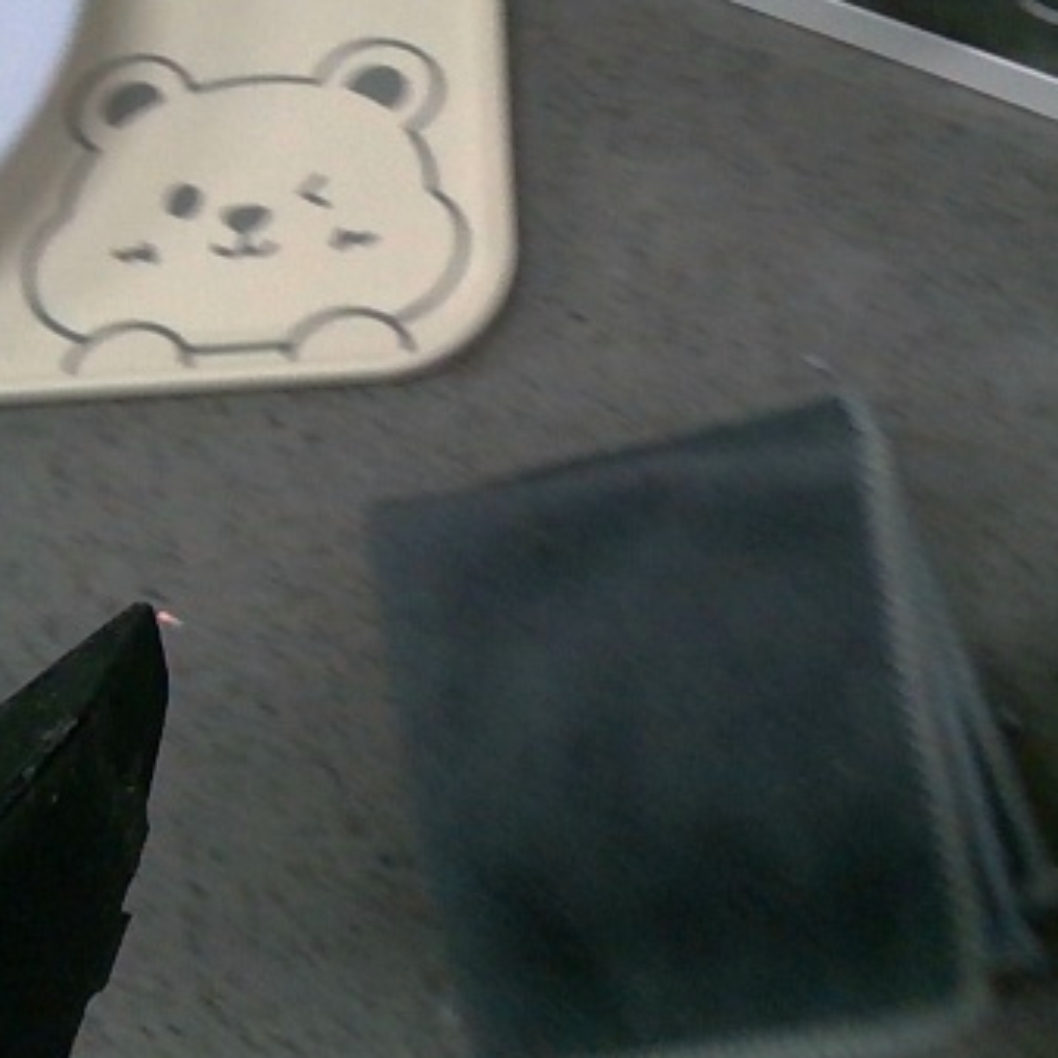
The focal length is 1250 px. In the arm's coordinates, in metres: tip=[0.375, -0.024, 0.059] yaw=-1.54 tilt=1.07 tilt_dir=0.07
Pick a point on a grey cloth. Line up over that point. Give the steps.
Grey cloth: at (722, 809)
Going straight down, the gripper lands at: (628, 912)
Gap right in the picture ≈ 0.019 m
Gap up in the picture ≈ 0.019 m
Picture right, in the arm's axes = (cos(yaw), sin(yaw)) = (cos(-1.54), sin(-1.54)) = (0.031, -1.000)
Picture up, in the arm's axes = (-sin(yaw), cos(yaw)) = (1.000, 0.031)
Move = gap right × picture right + gap up × picture up = 0.019 × (0.031, -1.000) + 0.019 × (1.000, 0.031) = (0.020, -0.018) m
Target = tip + move = (0.375, -0.024) + (0.020, -0.018) = (0.395, -0.042) m
Length of the move = √(0.020² + (-0.018)²) = 0.027 m
Lined up before moving (within 0.02 m)? 0.027 ≥ 0.02, so no
